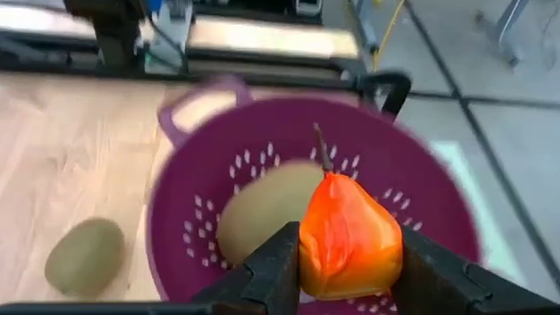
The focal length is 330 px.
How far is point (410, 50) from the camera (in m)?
2.359
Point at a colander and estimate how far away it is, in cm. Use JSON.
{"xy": [259, 135], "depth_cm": 18.8}
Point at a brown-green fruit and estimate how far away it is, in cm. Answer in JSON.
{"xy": [86, 257], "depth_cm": 28.7}
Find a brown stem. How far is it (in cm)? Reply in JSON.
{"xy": [322, 146], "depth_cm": 19.9}
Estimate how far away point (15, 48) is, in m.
0.438
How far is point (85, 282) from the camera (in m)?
0.287
